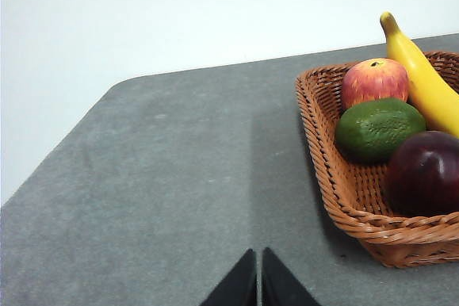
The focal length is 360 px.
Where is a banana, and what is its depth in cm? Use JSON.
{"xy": [439, 93], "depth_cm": 35.3}
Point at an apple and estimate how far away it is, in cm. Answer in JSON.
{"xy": [376, 81], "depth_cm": 35.7}
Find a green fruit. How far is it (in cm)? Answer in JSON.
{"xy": [379, 128], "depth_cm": 31.3}
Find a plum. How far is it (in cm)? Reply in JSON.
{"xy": [434, 172], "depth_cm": 24.0}
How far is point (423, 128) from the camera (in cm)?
32.4
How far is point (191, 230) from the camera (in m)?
0.31
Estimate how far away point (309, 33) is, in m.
0.68
